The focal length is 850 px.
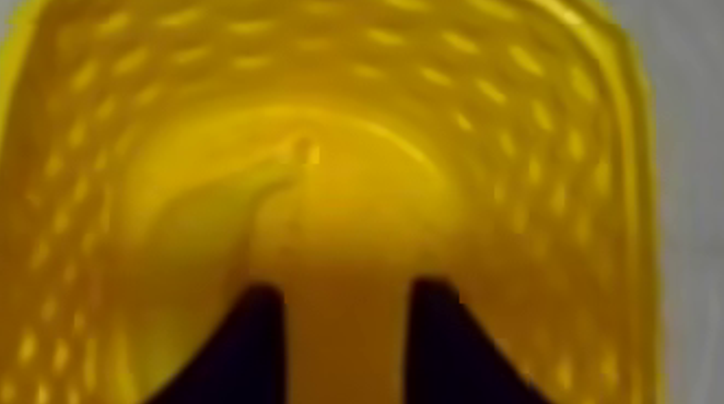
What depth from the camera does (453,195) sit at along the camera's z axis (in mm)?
321

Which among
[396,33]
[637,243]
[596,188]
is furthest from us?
[396,33]

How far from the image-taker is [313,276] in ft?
1.007

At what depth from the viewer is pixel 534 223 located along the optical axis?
0.284m

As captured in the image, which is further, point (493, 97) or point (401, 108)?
point (401, 108)

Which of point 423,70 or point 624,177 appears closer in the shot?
point 624,177

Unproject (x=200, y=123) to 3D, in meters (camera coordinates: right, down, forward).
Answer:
(-0.060, -0.029, 0.310)

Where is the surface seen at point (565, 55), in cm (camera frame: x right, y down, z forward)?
(6.2, -4.4, 25.2)

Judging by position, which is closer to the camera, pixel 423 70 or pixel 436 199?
pixel 423 70

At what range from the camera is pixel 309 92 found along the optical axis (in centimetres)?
31.7

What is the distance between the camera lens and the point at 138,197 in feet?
0.970

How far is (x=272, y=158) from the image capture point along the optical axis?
1.031 ft

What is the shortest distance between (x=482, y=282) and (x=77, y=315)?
0.144m

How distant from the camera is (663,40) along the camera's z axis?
0.363 meters

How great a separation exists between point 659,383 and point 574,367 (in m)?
0.039

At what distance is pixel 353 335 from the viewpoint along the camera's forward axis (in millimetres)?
303

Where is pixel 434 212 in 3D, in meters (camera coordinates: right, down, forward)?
(0.027, 0.004, 0.320)

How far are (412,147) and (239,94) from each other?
2.69 inches

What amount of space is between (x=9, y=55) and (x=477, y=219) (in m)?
0.180

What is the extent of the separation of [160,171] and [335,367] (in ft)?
0.310

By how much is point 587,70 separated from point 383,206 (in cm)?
10.1

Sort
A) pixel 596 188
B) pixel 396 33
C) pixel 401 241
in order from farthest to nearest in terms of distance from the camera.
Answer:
pixel 401 241 > pixel 396 33 > pixel 596 188

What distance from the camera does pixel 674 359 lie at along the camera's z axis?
1.059ft
